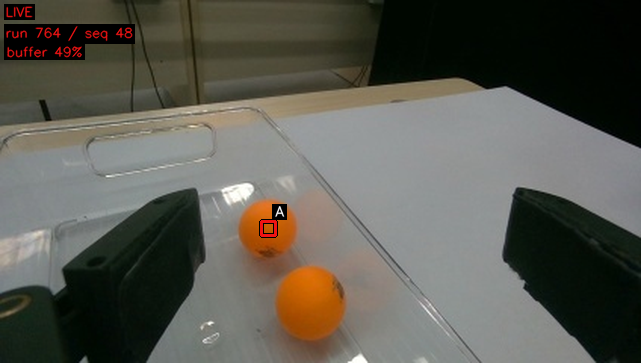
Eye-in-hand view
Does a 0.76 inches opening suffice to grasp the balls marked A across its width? nope
